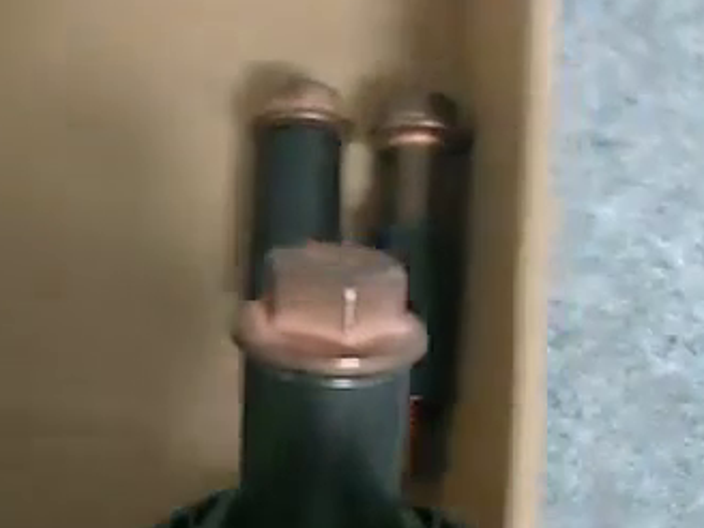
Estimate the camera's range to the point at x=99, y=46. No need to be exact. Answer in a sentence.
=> Measured from the camera, the point at x=99, y=46 is 0.21 m away.
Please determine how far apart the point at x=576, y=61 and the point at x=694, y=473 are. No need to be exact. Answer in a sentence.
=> The real-world distance between the point at x=576, y=61 and the point at x=694, y=473 is approximately 0.10 m.
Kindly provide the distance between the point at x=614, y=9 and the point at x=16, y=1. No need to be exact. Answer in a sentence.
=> The 3D distance between the point at x=614, y=9 and the point at x=16, y=1 comes to 0.13 m.
